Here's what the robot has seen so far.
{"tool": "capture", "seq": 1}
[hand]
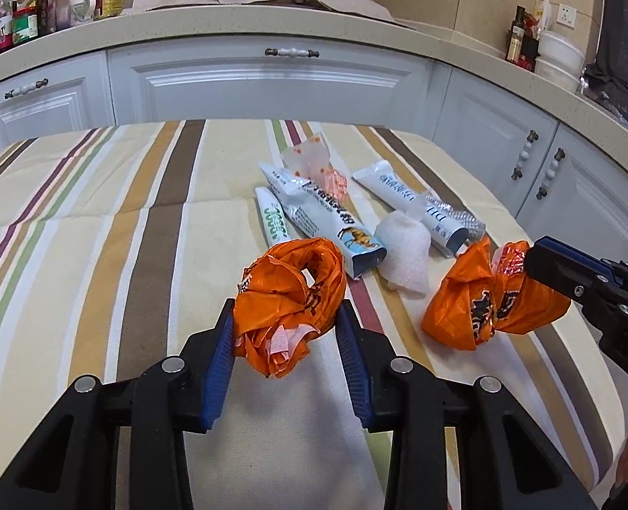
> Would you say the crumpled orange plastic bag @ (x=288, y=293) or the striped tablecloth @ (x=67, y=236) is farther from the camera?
the striped tablecloth
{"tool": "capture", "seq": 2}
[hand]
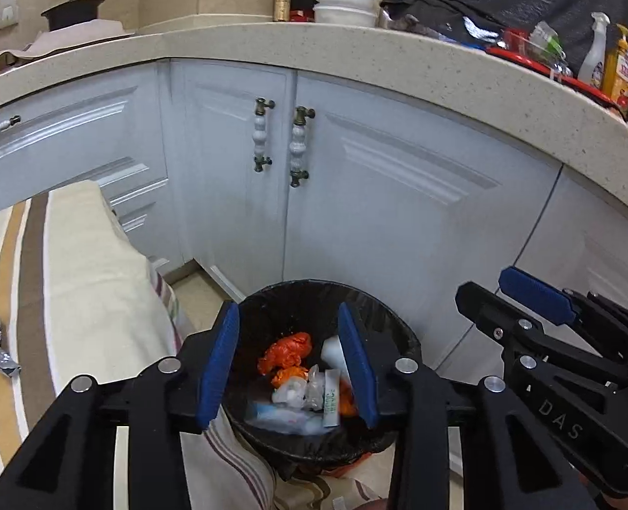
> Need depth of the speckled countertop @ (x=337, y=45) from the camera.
266 millimeters
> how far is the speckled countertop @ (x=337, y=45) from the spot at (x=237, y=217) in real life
423 millimeters
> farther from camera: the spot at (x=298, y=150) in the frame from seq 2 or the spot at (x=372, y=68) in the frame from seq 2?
the spot at (x=298, y=150) in the frame from seq 2
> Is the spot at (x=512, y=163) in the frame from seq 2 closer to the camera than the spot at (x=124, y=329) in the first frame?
no
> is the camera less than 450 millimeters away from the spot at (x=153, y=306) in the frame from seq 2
yes
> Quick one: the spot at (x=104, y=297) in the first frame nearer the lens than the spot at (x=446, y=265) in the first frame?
yes
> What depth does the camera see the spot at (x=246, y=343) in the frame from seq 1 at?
98 millimeters
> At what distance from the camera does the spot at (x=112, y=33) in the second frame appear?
455 millimeters
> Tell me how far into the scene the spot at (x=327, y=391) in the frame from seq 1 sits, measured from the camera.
149 millimeters
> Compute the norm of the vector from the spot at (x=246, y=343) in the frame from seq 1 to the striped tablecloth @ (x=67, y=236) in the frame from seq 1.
208 millimeters
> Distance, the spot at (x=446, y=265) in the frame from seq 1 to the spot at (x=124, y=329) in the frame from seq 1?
237 millimeters
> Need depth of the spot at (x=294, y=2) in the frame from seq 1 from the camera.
500 millimeters
